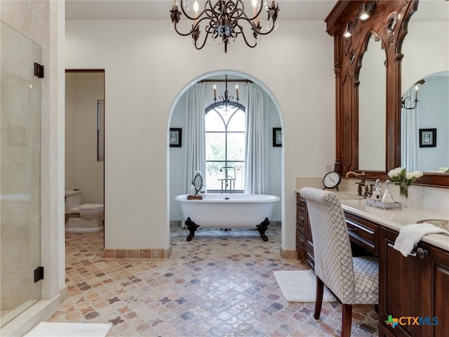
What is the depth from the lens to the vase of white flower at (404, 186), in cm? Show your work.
Opposite edges: (423, 173), (405, 204)
Physical size parallel to the image plane ≈ 27.2 cm
Apparent size = √((423 - 405)² + (204 - 173)²) = 36 px
Focal length ≈ 240 px
Depth = focal length × physical size / apparent size = 240 × 27.2 / 36 = 181.3 cm
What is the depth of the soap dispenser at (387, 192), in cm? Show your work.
Opposite edges: (386, 180), (392, 203)
Physical size parallel to the image plane ≈ 18.5 cm
Apparent size = √((392 - 386)² + (203 - 180)²) = 24 px
Depth = focal length × physical size / apparent size = 240 × 18.5 / 24 = 185.0 cm
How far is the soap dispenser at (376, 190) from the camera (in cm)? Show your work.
Opposite edges: (379, 179), (374, 200)
Physical size parallel to the image plane ≈ 18.3 cm
Apparent size = √((379 - 374)² + (200 - 179)²) = 22 px
Depth = focal length × physical size / apparent size = 240 × 18.3 / 22 = 199.6 cm
